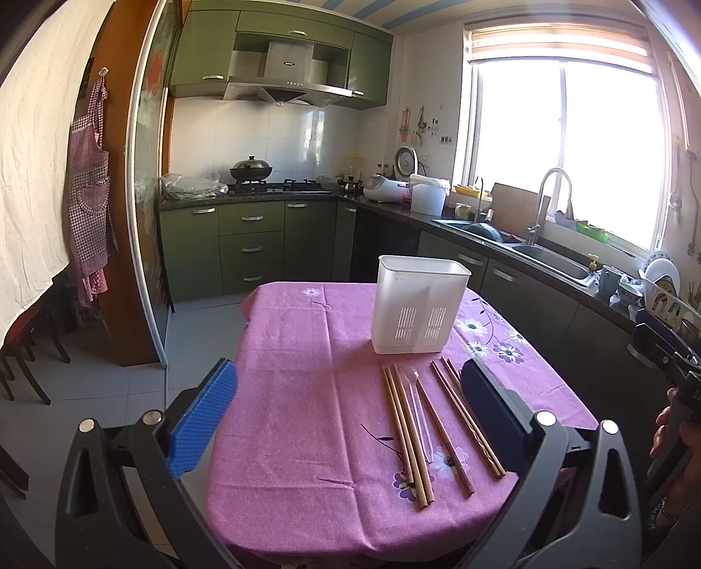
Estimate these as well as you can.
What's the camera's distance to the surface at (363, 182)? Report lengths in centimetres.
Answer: It's roughly 234.1 centimetres from the lens.
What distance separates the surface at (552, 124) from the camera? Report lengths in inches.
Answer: 40.3 inches, roughly.
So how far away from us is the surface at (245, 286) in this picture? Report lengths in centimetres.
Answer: That's 189.7 centimetres.
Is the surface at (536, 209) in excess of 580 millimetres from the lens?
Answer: Yes.
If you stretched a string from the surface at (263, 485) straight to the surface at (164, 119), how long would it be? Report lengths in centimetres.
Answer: They're about 227.0 centimetres apart.
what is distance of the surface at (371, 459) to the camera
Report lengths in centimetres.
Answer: 26.7 centimetres or so.
